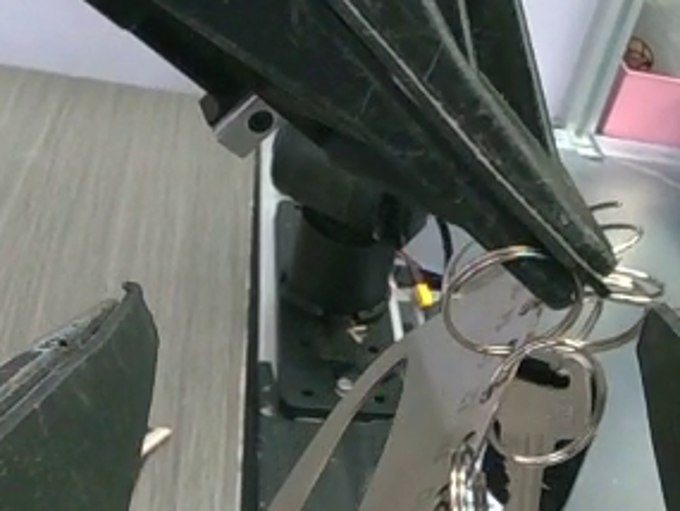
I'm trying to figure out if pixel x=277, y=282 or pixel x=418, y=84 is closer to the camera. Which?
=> Going with pixel x=418, y=84.
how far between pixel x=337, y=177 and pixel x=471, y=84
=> Roughly 349 millimetres in a straight line.
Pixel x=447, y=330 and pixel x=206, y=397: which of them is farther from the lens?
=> I think pixel x=206, y=397.
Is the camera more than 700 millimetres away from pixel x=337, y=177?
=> no
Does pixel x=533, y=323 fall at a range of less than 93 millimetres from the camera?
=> no
